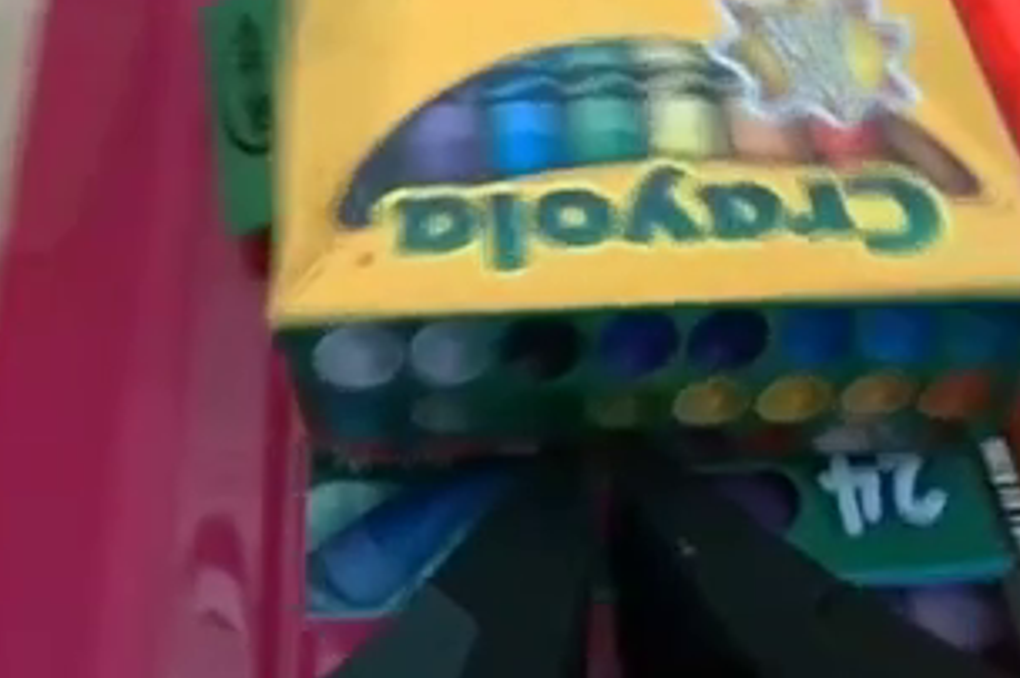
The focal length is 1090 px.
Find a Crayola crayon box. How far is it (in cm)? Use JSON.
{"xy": [655, 199], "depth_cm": 10.0}
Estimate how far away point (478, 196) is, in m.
0.10
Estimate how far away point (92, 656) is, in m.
0.13
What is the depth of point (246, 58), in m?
0.15
